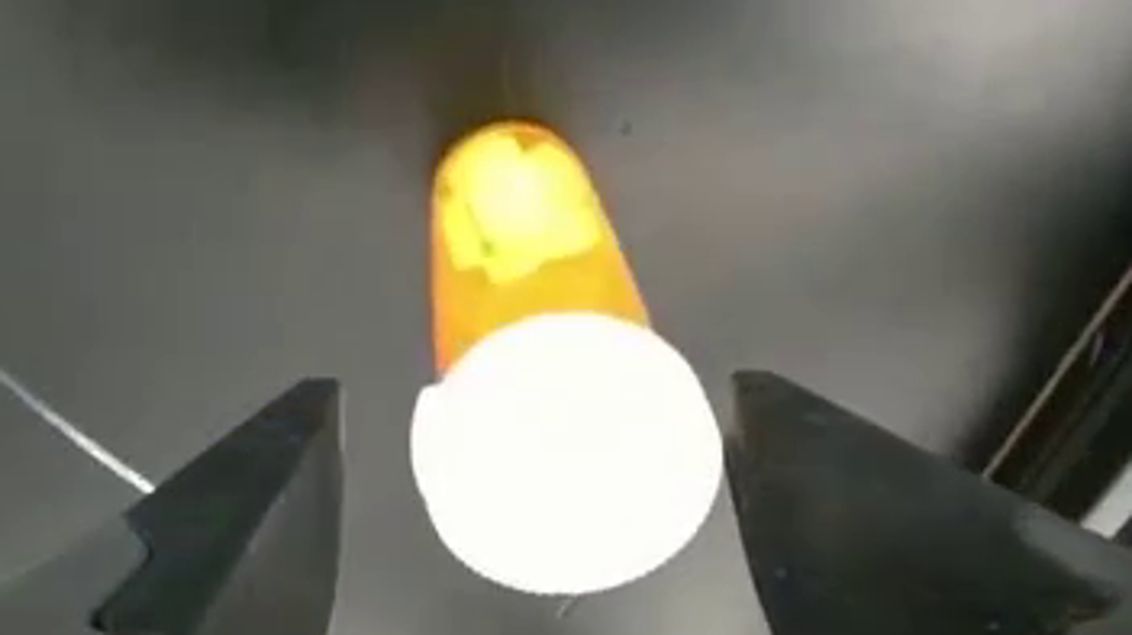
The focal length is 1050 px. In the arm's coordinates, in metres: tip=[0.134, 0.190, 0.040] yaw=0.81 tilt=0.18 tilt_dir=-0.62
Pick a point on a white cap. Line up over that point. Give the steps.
White cap: at (562, 452)
Going straight down, the gripper lands at: (561, 428)
Offset right in the picture ≈ -0.003 m
Offset up in the picture ≈ 0.013 m, ignoring height (the point only appears below the landing spot because of the viewpoint)
Picture right, in the arm's axes = (cos(yaw), sin(yaw)) = (cos(0.81), sin(0.81)) = (0.689, 0.724)
Picture up, in the arm's axes = (-sin(yaw), cos(yaw)) = (-0.724, 0.689)
Move = offset right × picture right + offset up × picture up = -0.003 × (0.689, 0.724) + 0.013 × (-0.724, 0.689) = (-0.011, 0.007) m
Target = tip + move = (0.134, 0.190) + (-0.011, 0.007) = (0.123, 0.197) m
Length of the move = √((-0.011)² + 0.007²) = 0.013 m
Lined up before the move (within 0.02 m)? 0.013 < 0.02, so yes
